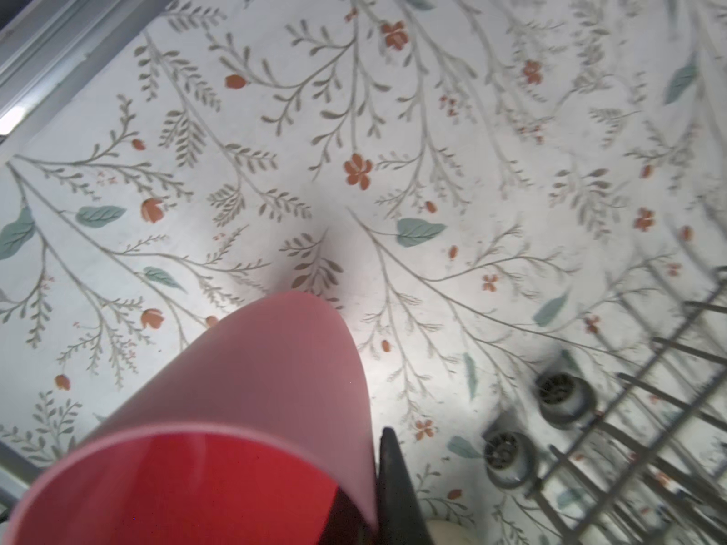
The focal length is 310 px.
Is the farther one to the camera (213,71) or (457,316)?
(457,316)

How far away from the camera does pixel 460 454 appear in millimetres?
212

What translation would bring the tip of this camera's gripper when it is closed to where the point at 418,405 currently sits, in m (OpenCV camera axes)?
(0.035, 0.033, 0.111)

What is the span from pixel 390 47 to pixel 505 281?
15.4 cm

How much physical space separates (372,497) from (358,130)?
17.0 cm

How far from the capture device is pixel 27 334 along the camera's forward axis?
0.562 ft

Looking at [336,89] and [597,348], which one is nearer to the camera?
[336,89]

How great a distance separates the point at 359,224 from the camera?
0.615 ft

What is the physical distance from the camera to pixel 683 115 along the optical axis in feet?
0.68

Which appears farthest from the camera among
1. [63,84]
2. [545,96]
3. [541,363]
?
[541,363]

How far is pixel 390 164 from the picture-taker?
18.6cm

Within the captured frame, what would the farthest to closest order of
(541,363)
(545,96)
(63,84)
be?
(541,363) → (545,96) → (63,84)

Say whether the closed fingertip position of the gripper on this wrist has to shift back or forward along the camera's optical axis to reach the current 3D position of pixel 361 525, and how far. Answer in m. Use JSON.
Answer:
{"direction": "back", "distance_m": 0.032}

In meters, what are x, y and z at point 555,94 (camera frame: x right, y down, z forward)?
(0.125, -0.108, 0.194)

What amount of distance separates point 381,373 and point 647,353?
0.674ft

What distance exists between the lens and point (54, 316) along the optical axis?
172 mm

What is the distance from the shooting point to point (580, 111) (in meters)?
0.20

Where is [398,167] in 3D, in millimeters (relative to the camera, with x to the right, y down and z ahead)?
(22, -60, 187)

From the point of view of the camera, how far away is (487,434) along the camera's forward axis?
214 mm

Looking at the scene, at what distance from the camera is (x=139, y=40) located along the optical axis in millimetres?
163

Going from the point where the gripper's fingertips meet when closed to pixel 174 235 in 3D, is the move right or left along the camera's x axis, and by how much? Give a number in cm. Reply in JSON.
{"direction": "left", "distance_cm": 10.8}

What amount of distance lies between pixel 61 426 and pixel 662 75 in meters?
0.43

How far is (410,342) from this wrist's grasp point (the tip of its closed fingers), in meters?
0.11

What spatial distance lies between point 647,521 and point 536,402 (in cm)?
15.3

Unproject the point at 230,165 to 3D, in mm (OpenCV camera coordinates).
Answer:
(-75, -56, 175)

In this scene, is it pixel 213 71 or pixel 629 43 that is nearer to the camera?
pixel 213 71

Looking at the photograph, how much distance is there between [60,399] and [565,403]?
297 mm
